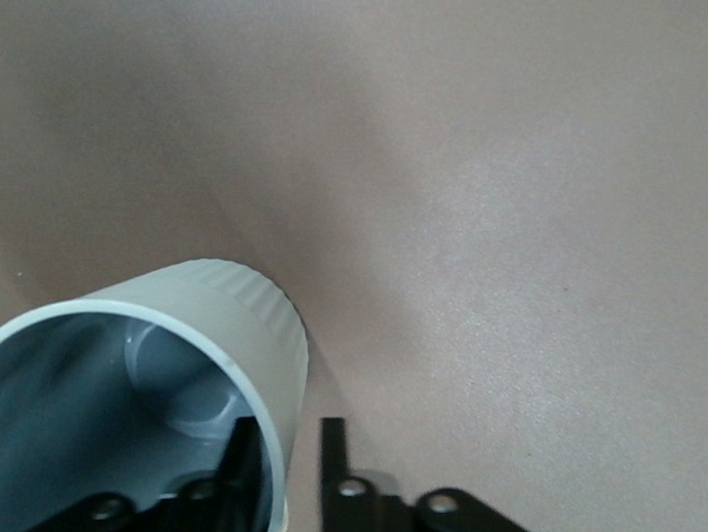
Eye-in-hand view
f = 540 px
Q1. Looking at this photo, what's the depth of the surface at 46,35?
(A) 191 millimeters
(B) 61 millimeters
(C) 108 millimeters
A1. A

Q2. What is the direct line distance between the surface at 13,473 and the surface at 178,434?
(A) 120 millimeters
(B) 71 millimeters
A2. B

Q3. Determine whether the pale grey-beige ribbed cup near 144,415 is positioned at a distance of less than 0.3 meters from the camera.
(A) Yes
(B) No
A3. A

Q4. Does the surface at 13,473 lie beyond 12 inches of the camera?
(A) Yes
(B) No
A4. B

